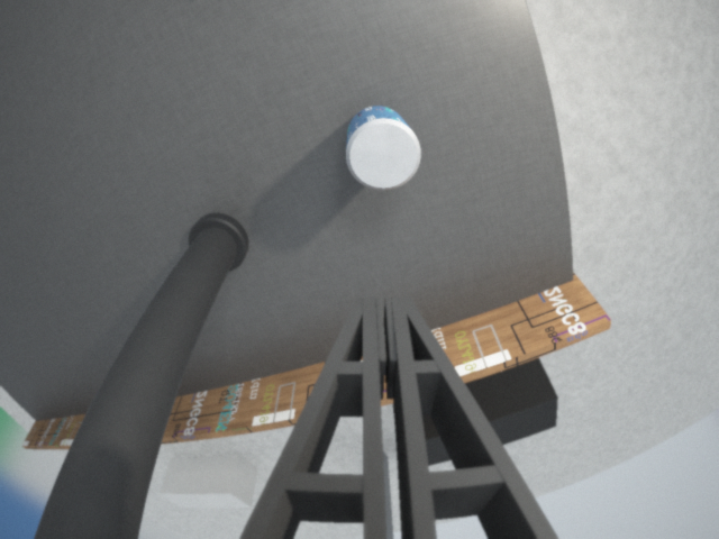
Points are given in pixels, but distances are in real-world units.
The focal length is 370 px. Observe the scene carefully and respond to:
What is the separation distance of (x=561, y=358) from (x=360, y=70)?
2.096m

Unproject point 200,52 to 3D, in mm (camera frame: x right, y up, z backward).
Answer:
(-196, 269, -371)

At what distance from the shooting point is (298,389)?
2.019ft

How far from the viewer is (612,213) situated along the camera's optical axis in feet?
4.675

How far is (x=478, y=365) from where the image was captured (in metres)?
0.513

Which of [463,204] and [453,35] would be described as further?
[463,204]

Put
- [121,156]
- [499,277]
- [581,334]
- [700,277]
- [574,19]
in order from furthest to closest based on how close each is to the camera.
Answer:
[700,277] → [574,19] → [499,277] → [581,334] → [121,156]

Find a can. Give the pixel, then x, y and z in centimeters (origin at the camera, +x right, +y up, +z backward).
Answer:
(381, 148), at (2.1, 11.6, -34.1)

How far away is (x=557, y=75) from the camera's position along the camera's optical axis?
1.118 meters

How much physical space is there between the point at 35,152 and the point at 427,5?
0.623 m

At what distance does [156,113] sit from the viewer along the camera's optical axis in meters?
0.408

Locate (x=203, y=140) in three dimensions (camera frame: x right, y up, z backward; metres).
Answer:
(-0.204, 0.169, -0.434)

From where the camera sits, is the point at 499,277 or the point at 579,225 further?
the point at 579,225

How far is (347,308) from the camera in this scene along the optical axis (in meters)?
0.583

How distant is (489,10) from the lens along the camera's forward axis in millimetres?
349

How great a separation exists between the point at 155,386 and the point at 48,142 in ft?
1.536

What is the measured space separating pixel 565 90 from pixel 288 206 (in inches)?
49.61

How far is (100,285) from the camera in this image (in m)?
0.555
